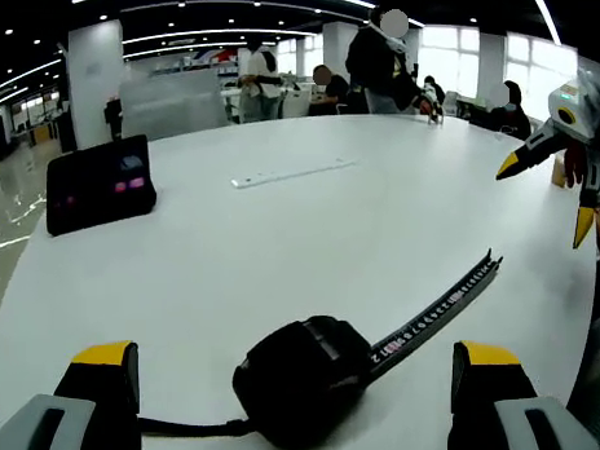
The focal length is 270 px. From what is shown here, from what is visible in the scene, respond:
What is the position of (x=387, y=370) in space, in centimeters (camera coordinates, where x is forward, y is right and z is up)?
(19.8, 7.2, -12.2)

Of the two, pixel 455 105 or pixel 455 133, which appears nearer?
pixel 455 133

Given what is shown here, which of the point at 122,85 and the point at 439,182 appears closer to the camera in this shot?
the point at 439,182

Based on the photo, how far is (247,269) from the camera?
31.5cm

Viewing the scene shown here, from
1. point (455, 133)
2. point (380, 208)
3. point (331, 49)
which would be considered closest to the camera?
point (380, 208)

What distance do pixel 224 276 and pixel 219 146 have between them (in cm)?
58.6

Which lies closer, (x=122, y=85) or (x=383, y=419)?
(x=383, y=419)

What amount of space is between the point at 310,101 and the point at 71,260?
3.45 metres

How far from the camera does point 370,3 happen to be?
154.37 inches

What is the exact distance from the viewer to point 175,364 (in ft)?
0.66

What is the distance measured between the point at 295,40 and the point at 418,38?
2.96 m

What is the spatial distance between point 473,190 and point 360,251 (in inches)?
15.30

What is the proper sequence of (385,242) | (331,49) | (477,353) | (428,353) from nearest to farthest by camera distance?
(477,353) < (428,353) < (385,242) < (331,49)

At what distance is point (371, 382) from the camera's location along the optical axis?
187 millimetres

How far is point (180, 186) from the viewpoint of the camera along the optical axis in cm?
52.9

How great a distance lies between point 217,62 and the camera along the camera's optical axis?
502.0 cm

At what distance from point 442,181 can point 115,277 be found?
65.4 centimetres

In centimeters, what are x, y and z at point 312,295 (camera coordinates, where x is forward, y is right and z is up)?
(28.2, 1.3, -7.4)

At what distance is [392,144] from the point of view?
84.2 cm

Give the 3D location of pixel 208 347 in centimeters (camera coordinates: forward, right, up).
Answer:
(22.1, -8.2, -11.0)

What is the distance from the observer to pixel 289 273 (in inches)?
12.20

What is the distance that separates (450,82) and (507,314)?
6.17 m

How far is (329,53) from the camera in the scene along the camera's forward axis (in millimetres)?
5643
